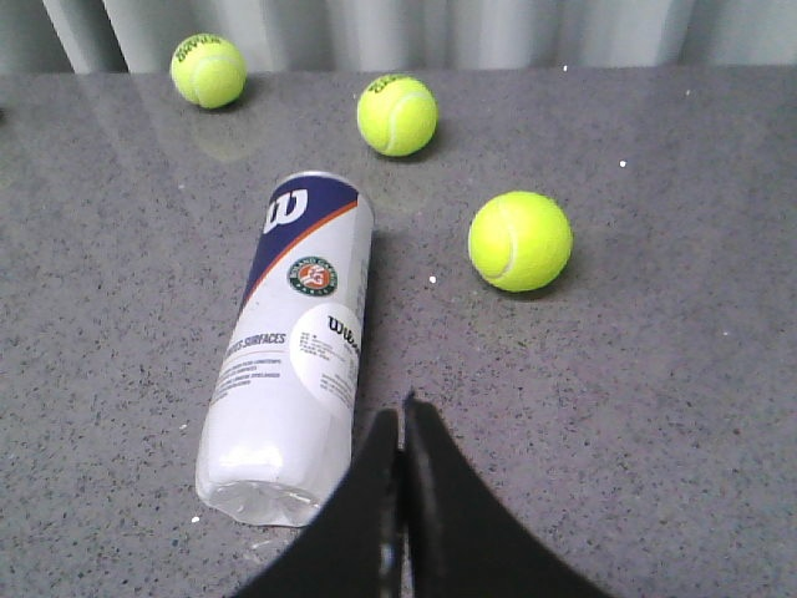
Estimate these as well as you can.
[request] By how much should the gripper move forward to bring its tips level with the tennis ball at pixel 521,236?
A: 420 millimeters
B: 267 millimeters
[reply] B
[request] Is the tennis ball at pixel 521,236 left or right of the gripper, and by how much?
A: 73 millimeters to the left
B: 73 millimeters to the right
[reply] B
